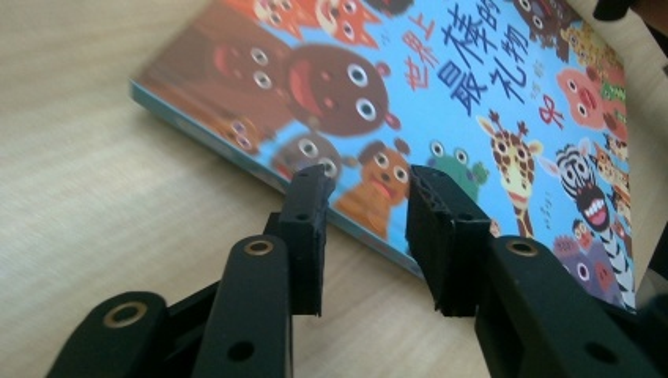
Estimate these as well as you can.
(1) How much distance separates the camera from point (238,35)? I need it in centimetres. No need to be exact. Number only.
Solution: 11
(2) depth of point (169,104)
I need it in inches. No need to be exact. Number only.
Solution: 4
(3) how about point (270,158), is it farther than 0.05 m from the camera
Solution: yes
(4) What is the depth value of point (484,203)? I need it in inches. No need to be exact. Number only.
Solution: 6
